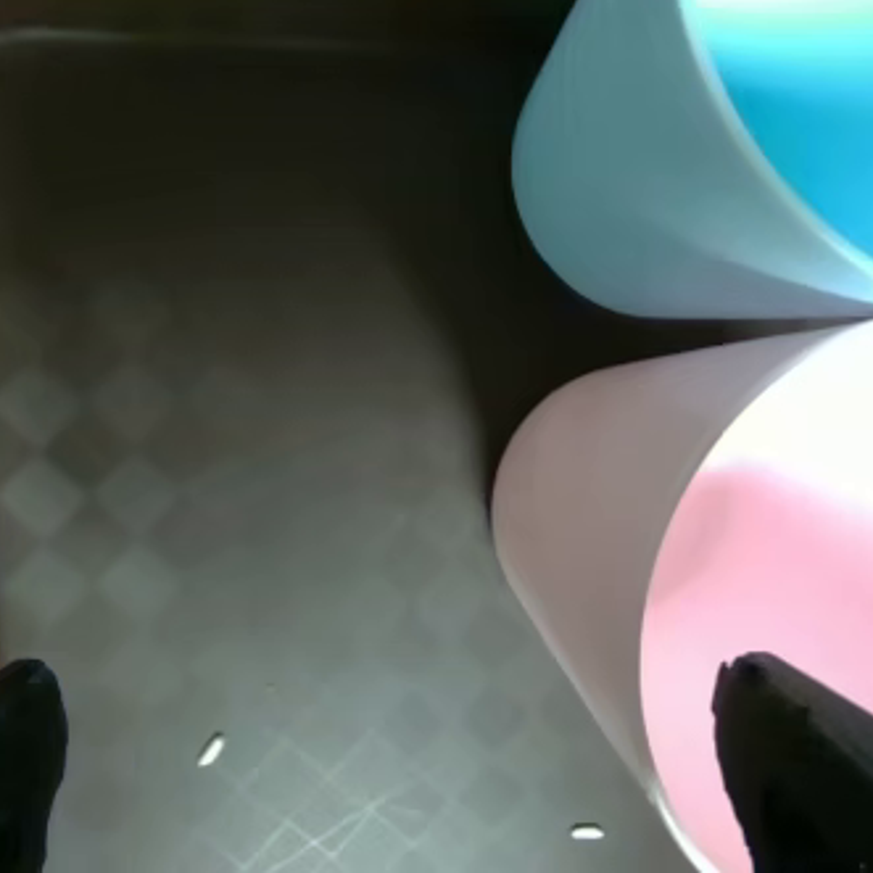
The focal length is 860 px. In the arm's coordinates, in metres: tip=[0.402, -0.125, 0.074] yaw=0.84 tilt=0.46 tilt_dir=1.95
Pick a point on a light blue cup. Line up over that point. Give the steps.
Light blue cup: at (869, 117)
Going straight down, the gripper lands at: (303, 548)
Error right in the image ≈ 0.083 m
Error up in the image ≈ 0.076 m
Image right, in the arm's axes = (cos(yaw), sin(yaw)) = (cos(0.84), sin(0.84)) = (0.667, 0.745)
Image up, in the arm's axes = (-sin(yaw), cos(yaw)) = (-0.745, 0.667)
Move = error right × image right + error up × image up = 0.083 × (0.667, 0.745) + 0.076 × (-0.745, 0.667) = (-0.001, 0.113) m
New position = tip + move = (0.402, -0.125) + (-0.001, 0.113) = (0.401, -0.012) m
Length of the move = √((-0.001)² + 0.113²) = 0.113 m
Already lined up (within 0.02 m)? 0.113 ≥ 0.02, so no
